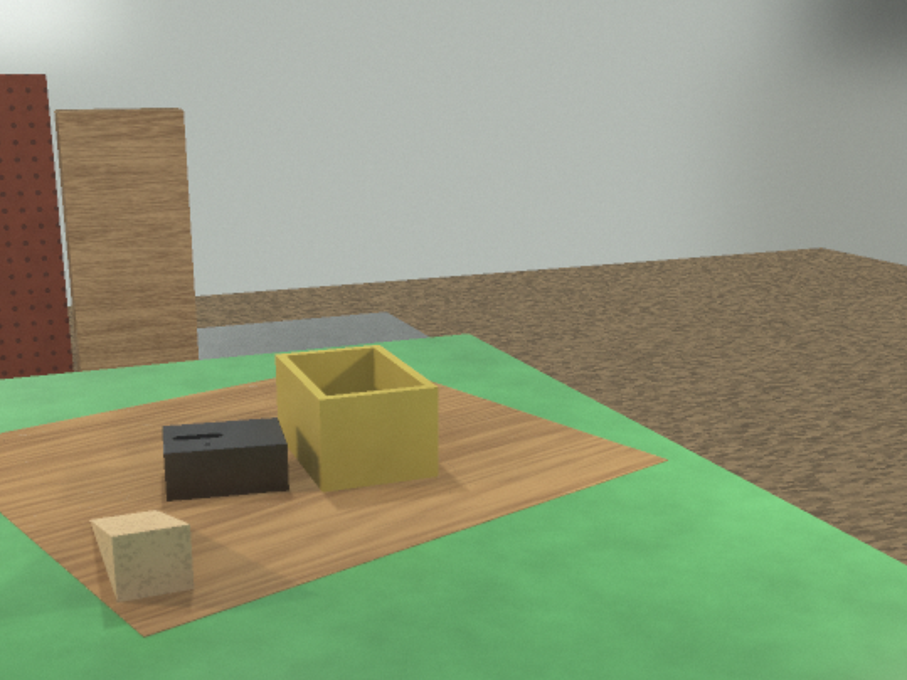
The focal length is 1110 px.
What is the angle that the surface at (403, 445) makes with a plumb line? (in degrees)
roughly 0 degrees
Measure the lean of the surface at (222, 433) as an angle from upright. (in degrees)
roughly 88 degrees
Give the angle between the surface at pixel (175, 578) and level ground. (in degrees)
roughly 90 degrees
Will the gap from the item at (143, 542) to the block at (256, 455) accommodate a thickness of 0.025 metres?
no
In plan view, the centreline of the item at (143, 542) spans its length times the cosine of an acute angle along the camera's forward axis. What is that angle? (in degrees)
roughly 24 degrees
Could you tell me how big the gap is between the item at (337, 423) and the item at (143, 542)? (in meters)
roughly 0.116 metres
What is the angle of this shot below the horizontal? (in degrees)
roughly 14 degrees
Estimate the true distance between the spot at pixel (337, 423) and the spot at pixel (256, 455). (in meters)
roughly 0.062 metres
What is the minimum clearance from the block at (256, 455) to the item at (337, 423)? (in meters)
roughly 0.014 metres
